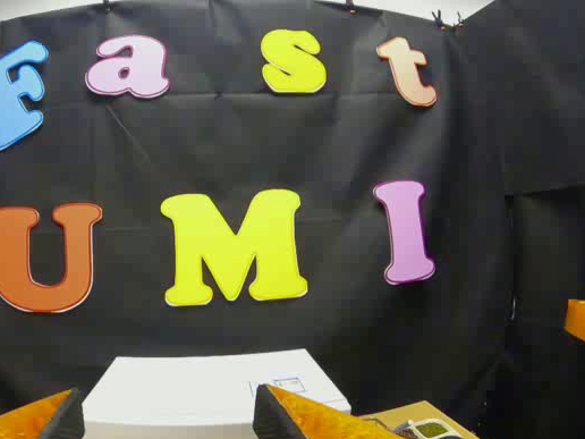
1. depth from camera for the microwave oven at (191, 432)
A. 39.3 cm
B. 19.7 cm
A. 39.3 cm
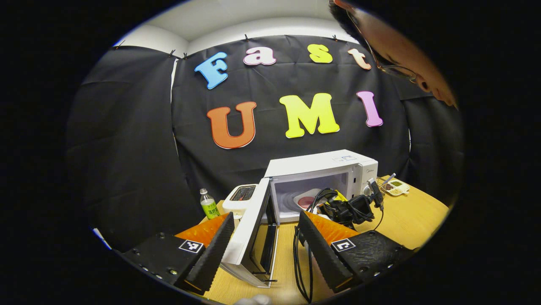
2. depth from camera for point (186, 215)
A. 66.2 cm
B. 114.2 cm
A. 66.2 cm
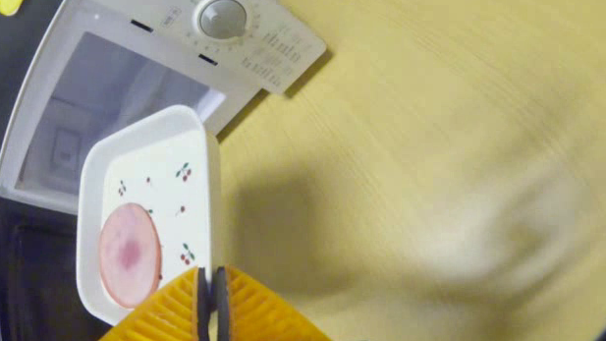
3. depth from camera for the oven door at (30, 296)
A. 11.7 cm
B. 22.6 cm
B. 22.6 cm
